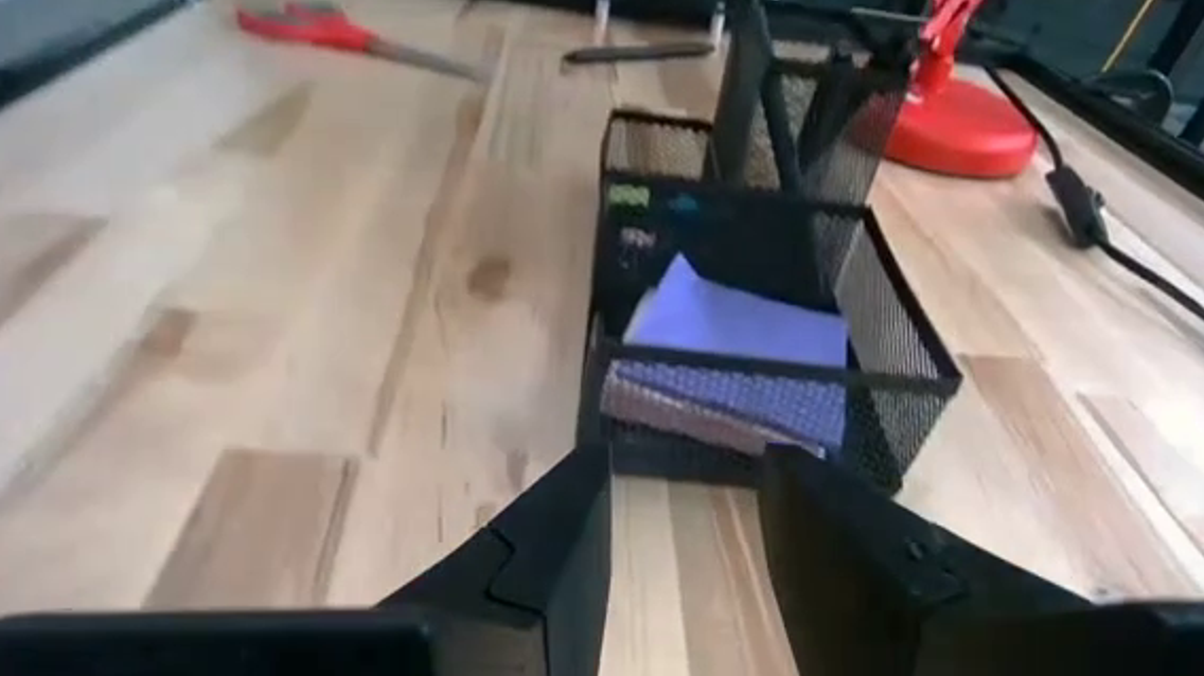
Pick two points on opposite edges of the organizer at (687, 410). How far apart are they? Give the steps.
Actual span ≈ 12.7 cm
Edge pixels: (592, 290), (924, 318)
Span in the image = √((924 - 592)² + (318 - 290)²) = 333 px
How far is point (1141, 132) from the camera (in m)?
0.535
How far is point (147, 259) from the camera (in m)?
0.266
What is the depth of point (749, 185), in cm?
27.1
